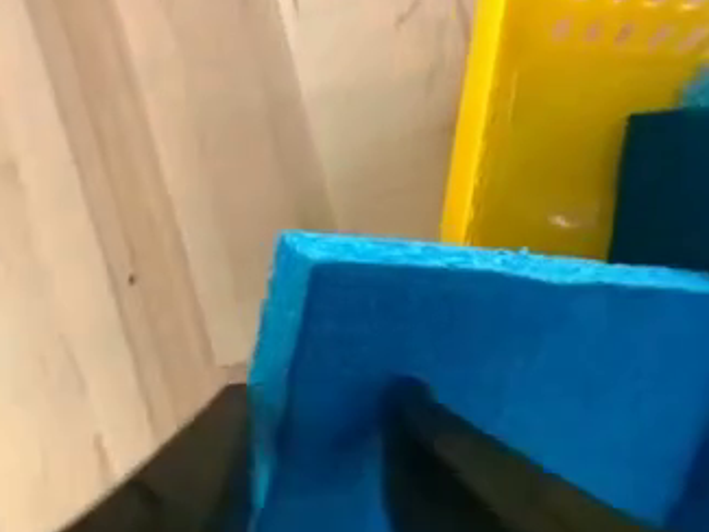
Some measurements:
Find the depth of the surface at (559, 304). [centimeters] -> 11.0 cm.
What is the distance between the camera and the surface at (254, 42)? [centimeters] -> 19.8 cm.
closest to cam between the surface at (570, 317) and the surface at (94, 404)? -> The surface at (570, 317).
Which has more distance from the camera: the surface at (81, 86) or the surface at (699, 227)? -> The surface at (81, 86).
